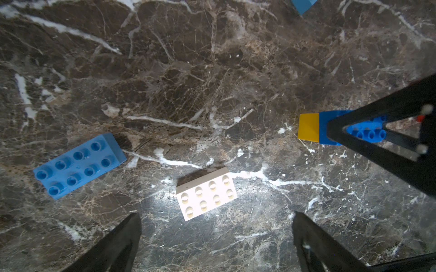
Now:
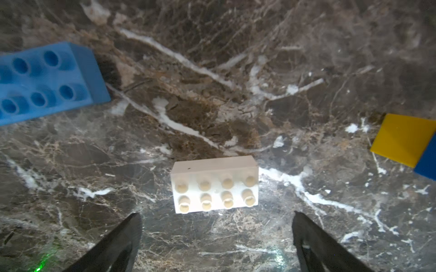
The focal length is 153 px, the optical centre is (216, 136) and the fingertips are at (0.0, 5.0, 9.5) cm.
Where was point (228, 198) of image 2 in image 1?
[217, 199]
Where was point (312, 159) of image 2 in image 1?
[265, 157]
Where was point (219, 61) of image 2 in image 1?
[189, 116]
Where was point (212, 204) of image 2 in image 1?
[207, 206]
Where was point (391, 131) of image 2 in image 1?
[308, 124]
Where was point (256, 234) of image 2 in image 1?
[246, 223]
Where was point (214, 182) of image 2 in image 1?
[205, 191]
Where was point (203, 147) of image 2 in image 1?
[193, 170]
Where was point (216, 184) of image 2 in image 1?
[207, 192]
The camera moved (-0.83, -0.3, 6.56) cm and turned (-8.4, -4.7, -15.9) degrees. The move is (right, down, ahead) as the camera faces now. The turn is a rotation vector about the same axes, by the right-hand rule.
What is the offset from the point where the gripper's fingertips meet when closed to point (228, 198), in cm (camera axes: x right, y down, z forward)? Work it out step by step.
In image 1: (217, 199)
Lens distortion: small
Corrected for the turn = (217, 199) rotated by (8.4, 4.7, 15.9) degrees = (216, 174)
Shift in y = 174 - 198 = -24 px
Pixels from centre = 174 - 136 = 38 px
Depth = (focal length × move down - pixels from centre × move ahead) / shift = (153 × (-0.3) - 38 × 6.56) / (-24) = (-45.9 - 249.28) / (-24) = -295.18 / (-24) = 12.3 cm
Right of the camera ≈ 1.0 cm
Down from the camera ≈ 4.7 cm
Offset = (right, down, depth) - fingertips = (1.0, 4.7, 12.3) - (0.0, 5.0, 9.5) = (1.0, -0.3, 2.8) cm
Is that point where the fingertips would close? no
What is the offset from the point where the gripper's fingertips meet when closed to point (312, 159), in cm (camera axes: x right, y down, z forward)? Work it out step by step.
In image 1: (265, 157)
Lens distortion: small
Corrected for the turn = (265, 157) rotated by (8.4, 4.7, 15.9) degrees = (273, 149)
Shift in x = 273 - 312 = -39 px
Pixels from centre = 273 - 216 = 57 px
Depth = (focal length × move right - pixels from centre × move ahead) / shift = (153 × (-0.83) - 57 × 6.56) / (-39) = (-126.99 - 373.92) / (-39) = -500.91 / (-39) = 12.8 cm
Right of the camera = (x - centre x) × depth / focal length = (312 - 216) × 12.8 / 153 = 8.0 cm
Down from the camera = (y - centre y) × depth / focal length = (159 - 136) × 12.8 / 153 = 1.9 cm
Offset = (right, down, depth) - fingertips = (8.0, 1.9, 12.8) - (0.0, 5.0, 9.5) = (8.0, -3.1, 3.3) cm
Is that point where the fingertips would close? no
